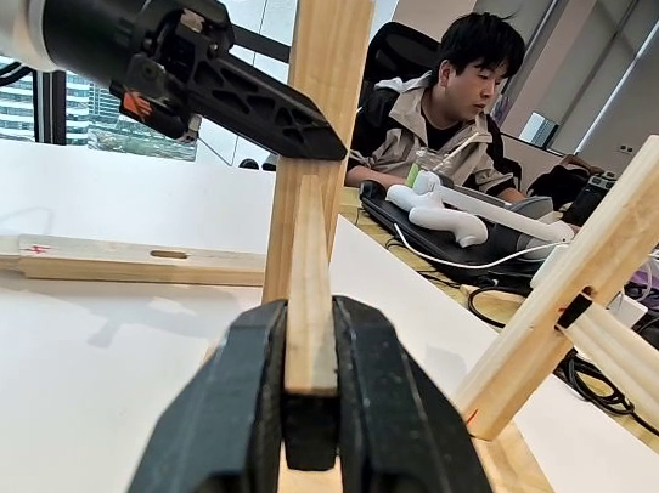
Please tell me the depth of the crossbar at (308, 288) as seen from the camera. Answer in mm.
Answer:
108 mm
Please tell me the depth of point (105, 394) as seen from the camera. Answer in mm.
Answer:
204 mm
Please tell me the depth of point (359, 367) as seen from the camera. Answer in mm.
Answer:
67 mm
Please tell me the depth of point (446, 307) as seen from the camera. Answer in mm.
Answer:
468 mm
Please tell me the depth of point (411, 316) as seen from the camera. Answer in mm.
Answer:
416 mm
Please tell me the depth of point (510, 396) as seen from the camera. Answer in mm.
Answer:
256 mm
